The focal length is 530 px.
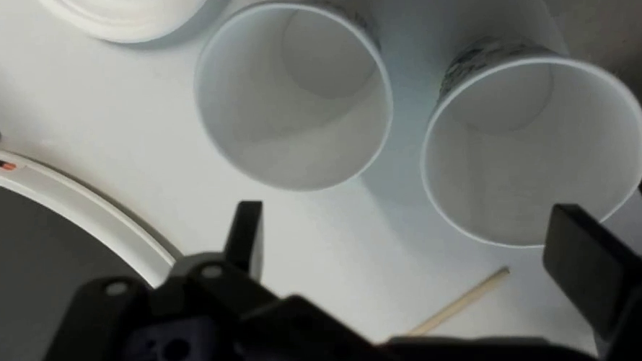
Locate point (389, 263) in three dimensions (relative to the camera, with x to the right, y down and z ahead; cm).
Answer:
(5.1, 6.2, 39.8)

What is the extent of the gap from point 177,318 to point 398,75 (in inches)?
9.94

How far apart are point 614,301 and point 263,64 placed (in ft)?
0.741

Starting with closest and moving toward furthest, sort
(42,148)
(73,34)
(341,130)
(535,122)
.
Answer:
1. (341,130)
2. (535,122)
3. (73,34)
4. (42,148)

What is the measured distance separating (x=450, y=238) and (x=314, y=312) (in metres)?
0.299

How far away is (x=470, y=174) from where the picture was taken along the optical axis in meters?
0.291

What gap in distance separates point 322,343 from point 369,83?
0.832 feet

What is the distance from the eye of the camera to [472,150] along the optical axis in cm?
31.8

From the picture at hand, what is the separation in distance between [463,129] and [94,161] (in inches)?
10.69

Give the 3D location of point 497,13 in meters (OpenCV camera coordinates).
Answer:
(0.102, -0.097, 0.307)

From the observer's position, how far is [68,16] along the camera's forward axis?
0.335m

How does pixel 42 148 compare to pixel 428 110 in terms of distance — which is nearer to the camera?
pixel 428 110

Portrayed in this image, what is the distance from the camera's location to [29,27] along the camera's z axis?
358mm

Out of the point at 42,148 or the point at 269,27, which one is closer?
the point at 269,27

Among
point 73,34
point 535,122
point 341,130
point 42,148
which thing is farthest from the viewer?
point 42,148

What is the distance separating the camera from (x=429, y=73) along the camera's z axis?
328mm

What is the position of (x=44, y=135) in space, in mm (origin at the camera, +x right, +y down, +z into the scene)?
(-211, -35, 396)

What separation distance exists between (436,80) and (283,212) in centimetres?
14.6

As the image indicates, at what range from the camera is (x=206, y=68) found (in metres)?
0.231

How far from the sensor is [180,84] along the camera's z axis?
35.9 cm

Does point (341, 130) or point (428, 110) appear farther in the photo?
point (428, 110)

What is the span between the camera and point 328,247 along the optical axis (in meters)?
0.400

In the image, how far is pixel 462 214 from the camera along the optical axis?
0.253 metres
